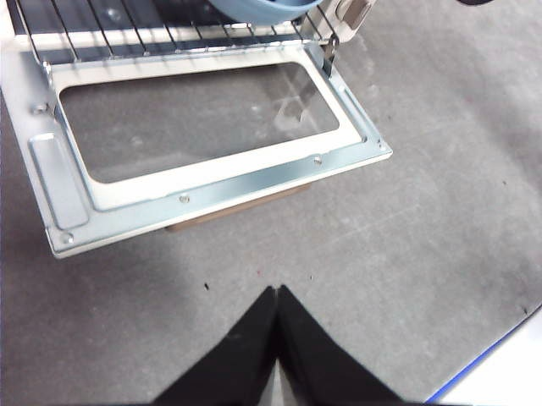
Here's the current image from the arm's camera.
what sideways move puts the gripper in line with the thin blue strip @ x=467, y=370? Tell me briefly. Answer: Looks like 164 mm to the right.
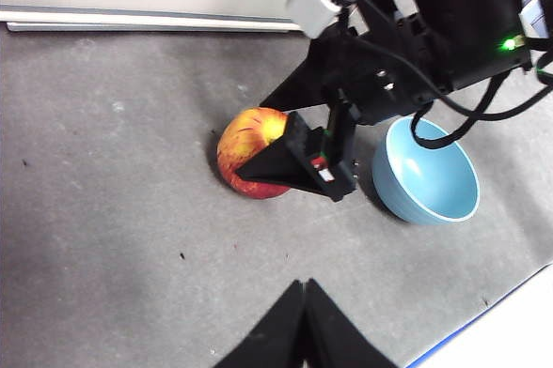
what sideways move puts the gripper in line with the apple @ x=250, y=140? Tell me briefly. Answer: Looks like 43 mm to the left.
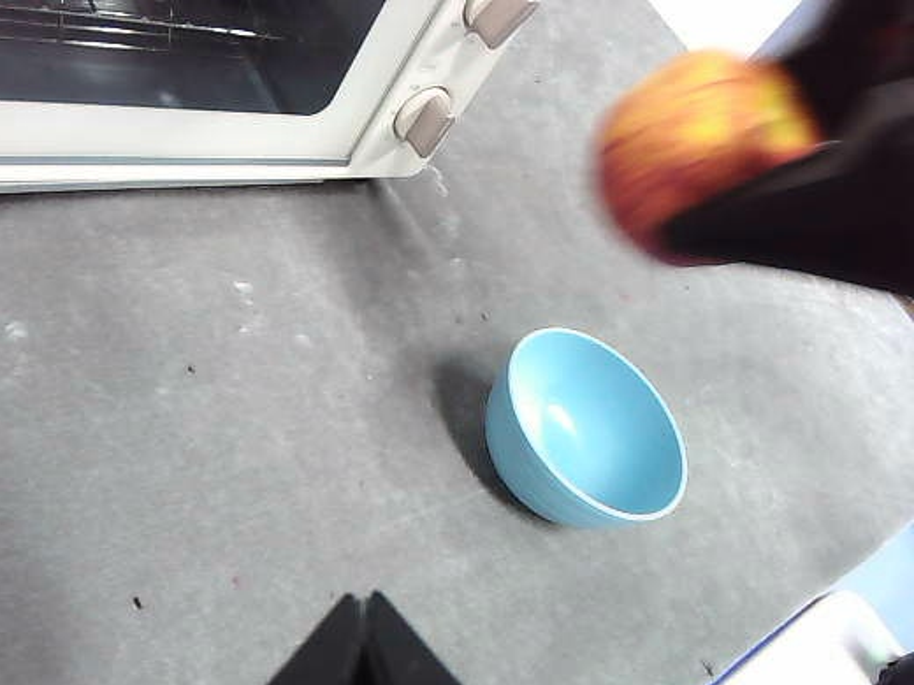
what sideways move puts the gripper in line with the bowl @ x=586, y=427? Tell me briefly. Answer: Looks like 136 mm to the right.
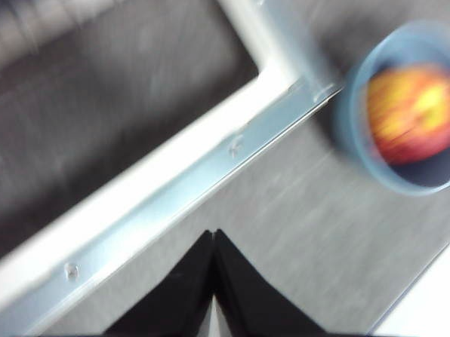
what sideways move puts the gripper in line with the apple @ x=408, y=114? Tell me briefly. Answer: Looks like 135 mm to the right.
